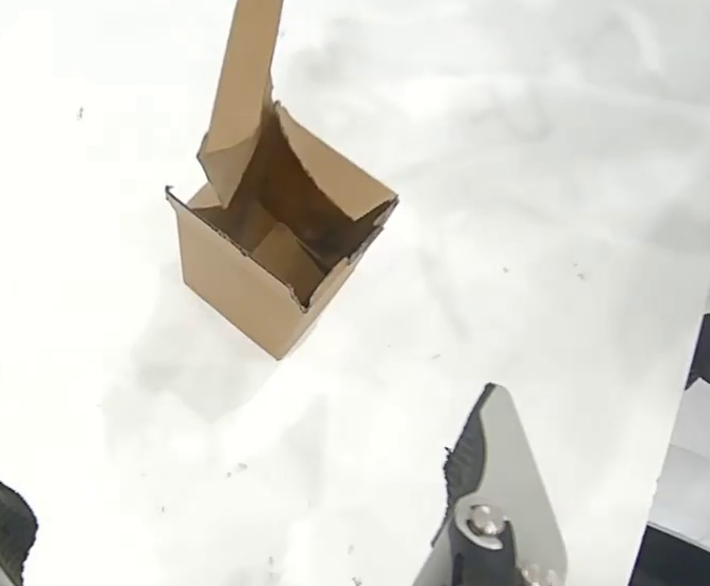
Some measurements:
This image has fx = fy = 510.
depth of the point at (x=629, y=433)
Roughly is fine. -> approx. 14 inches
Which is the far one, the point at (x=315, y=148) or the point at (x=546, y=36)? -> the point at (x=546, y=36)
The point at (x=177, y=102) or the point at (x=295, y=376): which one is farther away from the camera? -> the point at (x=177, y=102)
Straight-line distance, the point at (x=46, y=107) to the point at (x=177, y=102)? Roughly is fine. -> approx. 4 inches
Camera distance of the point at (x=46, y=107)? Roughly is fine. -> approx. 13 inches
From where this photo was taken, how far away is the point at (x=252, y=328)? Roughly is fine. -> approx. 11 inches
Give me the direct distance from the point at (x=252, y=328) to the point at (x=629, y=433). Roughly is fine. -> approx. 10 inches
